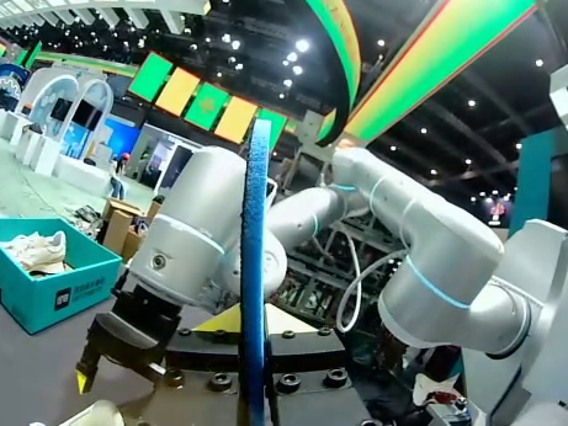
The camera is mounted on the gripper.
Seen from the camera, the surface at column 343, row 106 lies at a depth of 5.65m.
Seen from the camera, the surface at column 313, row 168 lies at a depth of 2.26m.
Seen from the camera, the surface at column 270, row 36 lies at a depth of 4.99m.
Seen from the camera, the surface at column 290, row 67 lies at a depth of 5.81m.
